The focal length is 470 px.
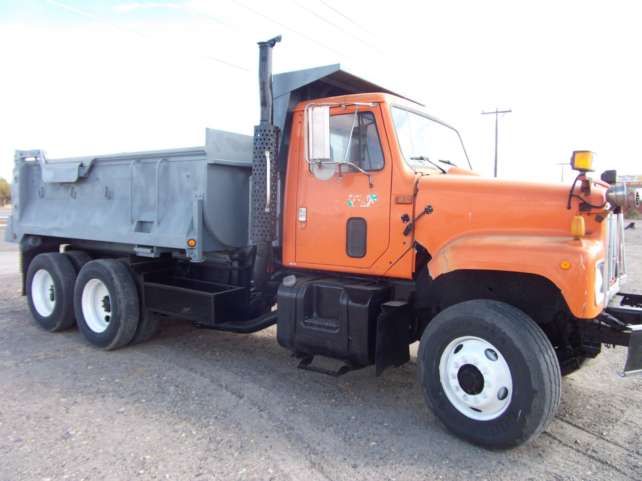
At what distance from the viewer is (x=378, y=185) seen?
413 centimetres

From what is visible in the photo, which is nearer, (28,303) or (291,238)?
(291,238)

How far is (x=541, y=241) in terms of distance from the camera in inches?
131

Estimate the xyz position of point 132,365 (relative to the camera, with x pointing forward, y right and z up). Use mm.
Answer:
(5254, -2102, -1403)

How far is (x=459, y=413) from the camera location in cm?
354

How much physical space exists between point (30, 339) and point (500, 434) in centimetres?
586

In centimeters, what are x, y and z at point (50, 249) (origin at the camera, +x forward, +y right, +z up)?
(723, -416, -13)

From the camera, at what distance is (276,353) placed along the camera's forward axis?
5.63 metres

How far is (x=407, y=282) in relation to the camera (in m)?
4.17

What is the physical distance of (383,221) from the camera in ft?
13.4

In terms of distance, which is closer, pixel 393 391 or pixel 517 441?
pixel 517 441

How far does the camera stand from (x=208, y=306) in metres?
5.08

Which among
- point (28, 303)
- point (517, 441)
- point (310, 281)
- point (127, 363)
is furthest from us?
point (28, 303)

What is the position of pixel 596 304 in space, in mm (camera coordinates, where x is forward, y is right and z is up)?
(3150, 1843, -429)

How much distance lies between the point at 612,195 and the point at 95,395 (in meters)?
4.64

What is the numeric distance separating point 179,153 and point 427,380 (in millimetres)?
3540

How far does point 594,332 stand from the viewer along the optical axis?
3.63 metres

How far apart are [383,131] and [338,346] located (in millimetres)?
1953

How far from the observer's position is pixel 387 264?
411 cm

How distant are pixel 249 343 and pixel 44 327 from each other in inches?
119

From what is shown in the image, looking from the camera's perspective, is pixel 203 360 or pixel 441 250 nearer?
pixel 441 250

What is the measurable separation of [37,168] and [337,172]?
5.10 meters

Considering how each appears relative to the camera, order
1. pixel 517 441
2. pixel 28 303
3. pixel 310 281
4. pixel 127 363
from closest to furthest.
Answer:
1. pixel 517 441
2. pixel 310 281
3. pixel 127 363
4. pixel 28 303
